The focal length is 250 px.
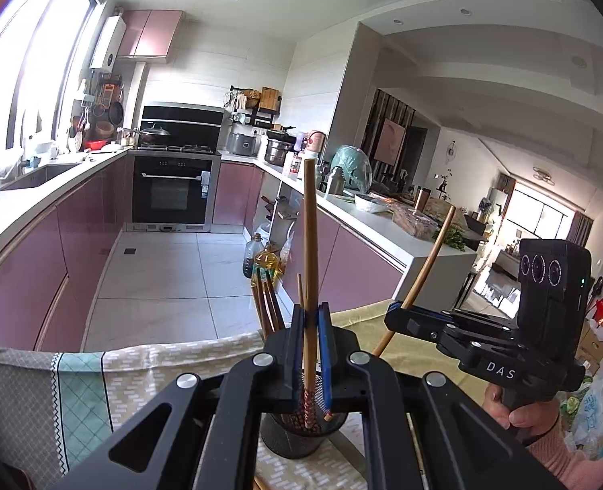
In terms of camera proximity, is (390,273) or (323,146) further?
(323,146)

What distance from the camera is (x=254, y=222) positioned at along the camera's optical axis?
88.95 inches

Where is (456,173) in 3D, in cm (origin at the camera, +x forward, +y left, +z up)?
(430.1, -323.7, 152.4)

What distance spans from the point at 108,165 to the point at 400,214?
1.85 metres

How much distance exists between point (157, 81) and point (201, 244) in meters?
1.85

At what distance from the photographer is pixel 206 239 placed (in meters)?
2.28

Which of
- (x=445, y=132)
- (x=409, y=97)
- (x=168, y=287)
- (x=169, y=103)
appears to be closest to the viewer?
(x=168, y=287)

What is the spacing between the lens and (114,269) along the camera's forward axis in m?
1.46

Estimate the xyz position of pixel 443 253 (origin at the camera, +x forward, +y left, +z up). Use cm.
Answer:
(86.9, -56.1, -3.1)

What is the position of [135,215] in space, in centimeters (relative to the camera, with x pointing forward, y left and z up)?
(196.1, 158.5, 28.5)

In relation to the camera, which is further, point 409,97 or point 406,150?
point 406,150

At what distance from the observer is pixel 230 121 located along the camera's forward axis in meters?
2.41

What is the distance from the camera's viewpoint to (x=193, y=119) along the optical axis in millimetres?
2160

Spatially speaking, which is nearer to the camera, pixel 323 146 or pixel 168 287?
pixel 168 287

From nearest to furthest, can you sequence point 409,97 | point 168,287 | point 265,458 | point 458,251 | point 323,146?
point 265,458, point 458,251, point 168,287, point 323,146, point 409,97

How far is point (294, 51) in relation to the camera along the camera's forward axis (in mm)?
2307

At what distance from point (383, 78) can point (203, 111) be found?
7.570ft

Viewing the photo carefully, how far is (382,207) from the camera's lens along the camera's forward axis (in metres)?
1.15

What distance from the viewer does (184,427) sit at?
48 mm

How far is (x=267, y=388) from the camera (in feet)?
0.23

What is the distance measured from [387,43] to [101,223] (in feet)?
9.65

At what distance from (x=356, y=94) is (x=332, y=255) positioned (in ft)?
4.44

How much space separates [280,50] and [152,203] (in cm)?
221.9
